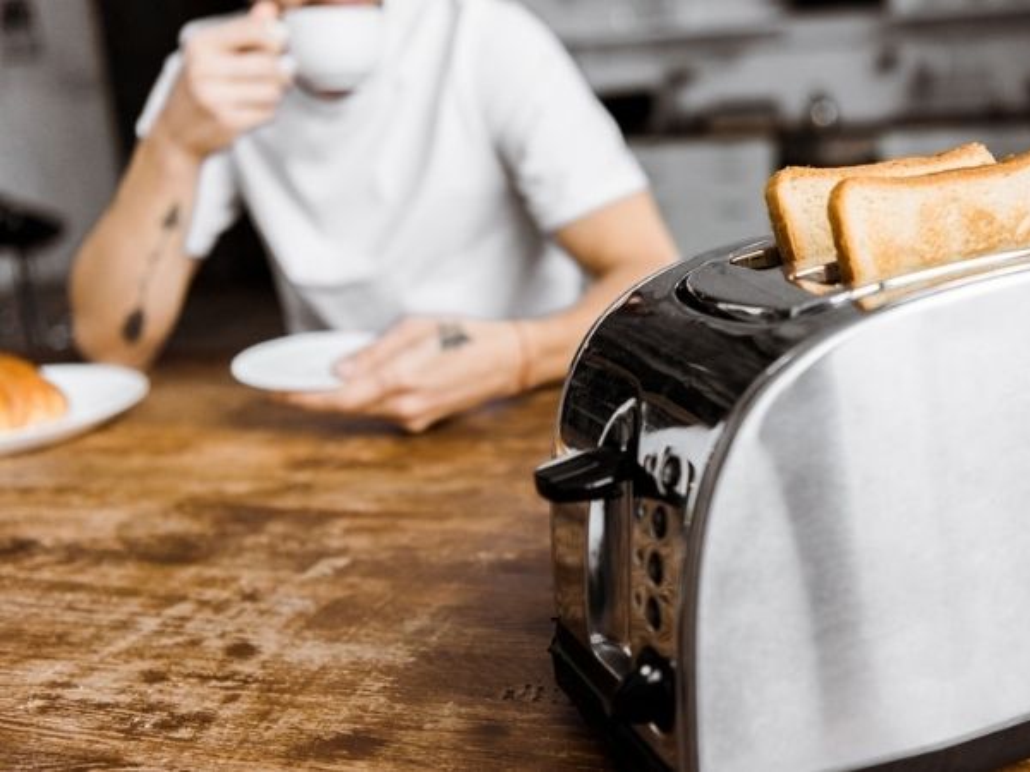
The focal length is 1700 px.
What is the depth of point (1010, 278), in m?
0.577
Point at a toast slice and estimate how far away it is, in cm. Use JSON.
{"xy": [953, 215], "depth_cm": 63.1}
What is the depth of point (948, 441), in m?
0.573
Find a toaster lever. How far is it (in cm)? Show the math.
Pixel: (582, 476)
Opposite edges: (534, 486), (632, 464)
Size in pixels = √((632 - 534)² + (486 - 464)²) = 100 px
True size ≈ 3.4 cm
Distance from the camera = focal length × true size / size in pixels = 1700 × 3.4 / 100 = 57.8 cm
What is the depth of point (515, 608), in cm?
72.4
